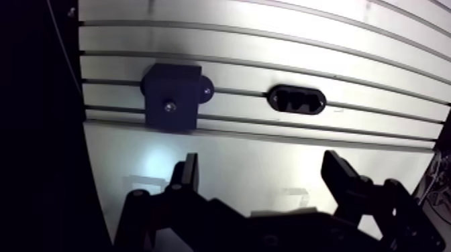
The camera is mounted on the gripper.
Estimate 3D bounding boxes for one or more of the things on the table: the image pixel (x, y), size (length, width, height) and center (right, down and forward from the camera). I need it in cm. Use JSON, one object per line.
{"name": "black oval plastic part", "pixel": [282, 98], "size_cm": [10.1, 4.2, 2.3], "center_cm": [12.0, -4.3, 41.1]}

